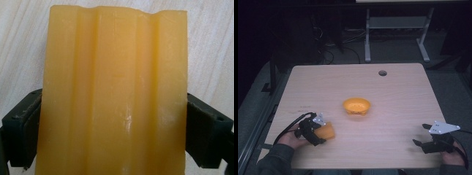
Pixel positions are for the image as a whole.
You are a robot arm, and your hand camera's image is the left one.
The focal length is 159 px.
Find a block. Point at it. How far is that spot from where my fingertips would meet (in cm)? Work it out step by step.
Where the fingertips would meet: at (107, 98), depth ~ 11.4 cm
Block: at (114, 95), depth ~ 6.6 cm
Forward = object depth - fingertip depth = 6.6 - 11.4 = -4.8 cm
Right of the fingertips ~ -0.1 cm
Down from the fingertips ~ -0.4 cm
Total distance = sqrt(forward**2 + right**2 + down**2) = sqrt((-4.8)**2 + (-0.1)**2 + (-0.4)**2) = 4.8 cm
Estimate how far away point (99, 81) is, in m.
0.067
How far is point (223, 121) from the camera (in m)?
0.061
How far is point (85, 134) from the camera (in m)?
0.066
